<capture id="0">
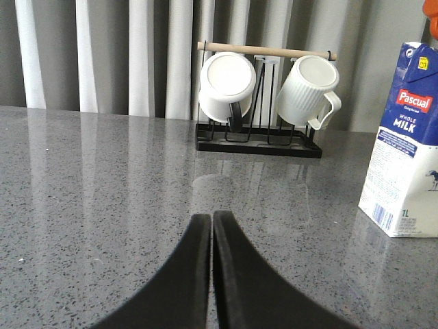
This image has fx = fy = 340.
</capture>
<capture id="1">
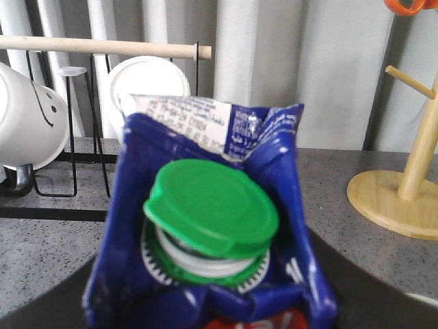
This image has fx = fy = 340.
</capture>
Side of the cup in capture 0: right.
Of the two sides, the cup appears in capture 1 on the left.
